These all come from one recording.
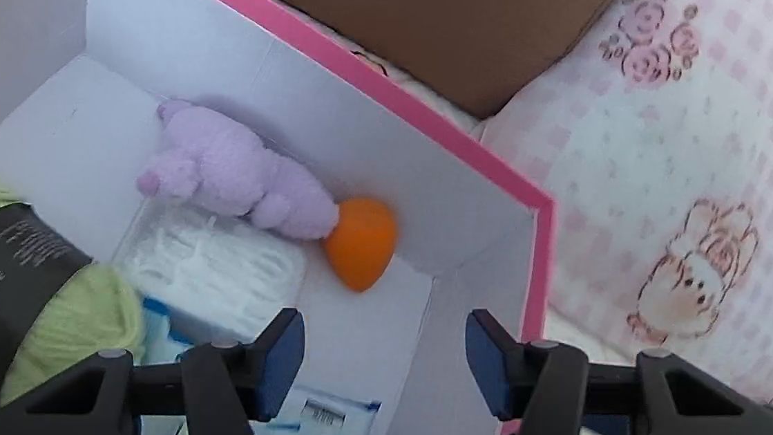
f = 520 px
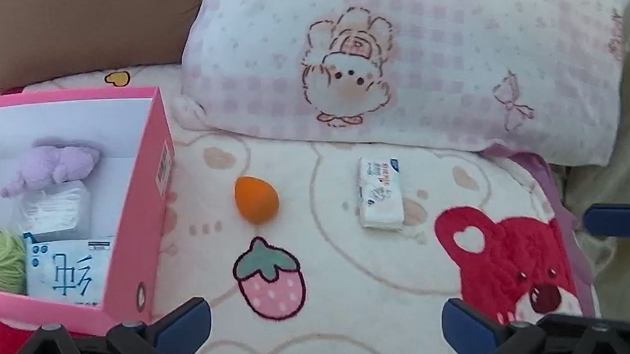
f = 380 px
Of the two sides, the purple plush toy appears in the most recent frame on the left.
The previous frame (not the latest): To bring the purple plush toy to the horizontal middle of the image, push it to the right.
